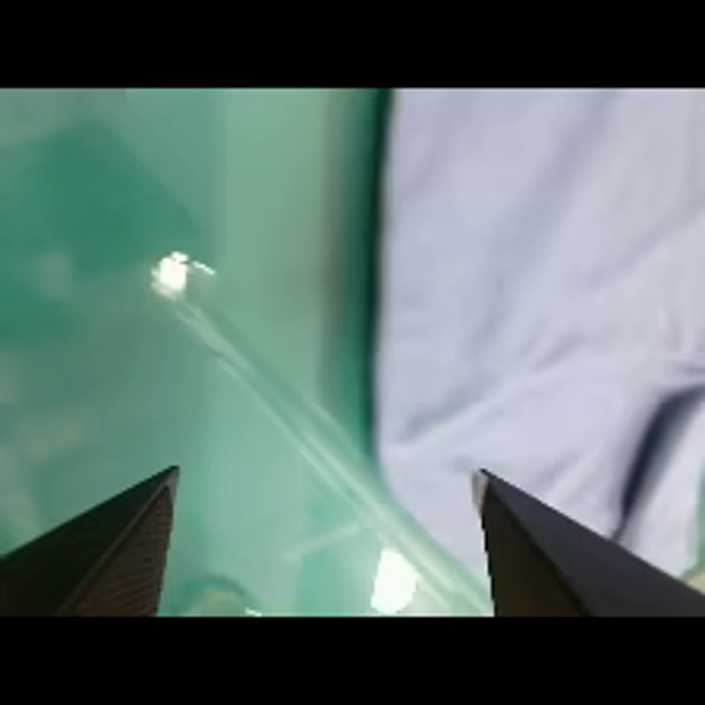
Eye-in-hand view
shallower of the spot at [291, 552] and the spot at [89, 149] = spot at [89, 149]
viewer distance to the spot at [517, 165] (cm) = 24.3
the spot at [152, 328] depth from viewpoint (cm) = 20.4
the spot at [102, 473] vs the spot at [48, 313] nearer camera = spot at [48, 313]
